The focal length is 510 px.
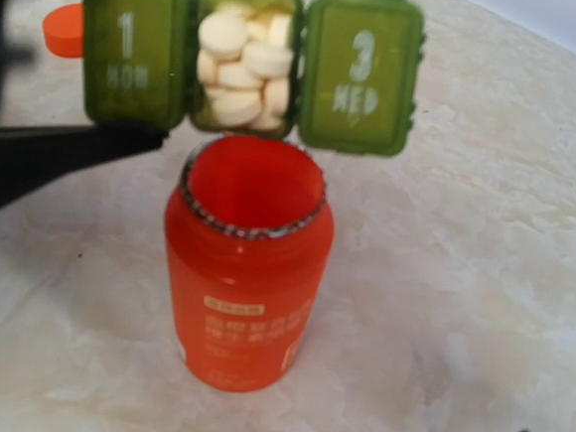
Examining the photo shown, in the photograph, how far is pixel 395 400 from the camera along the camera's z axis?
0.21m

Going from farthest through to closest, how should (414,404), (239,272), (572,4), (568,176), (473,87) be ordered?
(572,4), (473,87), (568,176), (414,404), (239,272)

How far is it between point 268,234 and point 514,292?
7.11 inches

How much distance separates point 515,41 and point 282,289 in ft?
1.34

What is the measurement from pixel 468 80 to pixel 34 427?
36.7cm

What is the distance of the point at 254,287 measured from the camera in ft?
0.46

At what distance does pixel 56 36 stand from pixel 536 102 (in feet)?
1.20

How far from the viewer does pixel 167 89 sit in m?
0.13

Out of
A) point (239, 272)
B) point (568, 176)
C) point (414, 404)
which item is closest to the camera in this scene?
point (239, 272)

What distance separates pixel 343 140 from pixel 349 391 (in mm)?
127

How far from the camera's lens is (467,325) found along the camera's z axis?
9.43 inches

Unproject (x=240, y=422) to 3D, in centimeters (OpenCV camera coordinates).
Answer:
(-1.9, 8.4, 19.7)

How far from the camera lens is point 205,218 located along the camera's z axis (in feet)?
0.43

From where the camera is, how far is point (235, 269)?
0.14m

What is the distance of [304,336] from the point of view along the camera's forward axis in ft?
0.74

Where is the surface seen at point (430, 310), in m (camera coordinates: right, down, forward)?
(0.070, 0.046, 0.242)

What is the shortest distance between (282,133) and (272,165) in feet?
0.06

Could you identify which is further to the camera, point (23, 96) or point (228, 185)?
point (23, 96)

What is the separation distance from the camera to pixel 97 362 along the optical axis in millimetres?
204

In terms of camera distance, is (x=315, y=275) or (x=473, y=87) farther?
(x=473, y=87)

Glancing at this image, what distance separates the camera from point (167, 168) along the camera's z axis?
280 millimetres

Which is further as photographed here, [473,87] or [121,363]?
[473,87]

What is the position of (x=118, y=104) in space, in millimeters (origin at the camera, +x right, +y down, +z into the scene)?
(-46, -30, 132)
